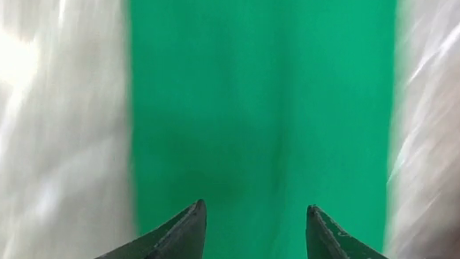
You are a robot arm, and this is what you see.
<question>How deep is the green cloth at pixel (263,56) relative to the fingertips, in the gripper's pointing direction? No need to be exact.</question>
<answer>Approx. 5 inches</answer>
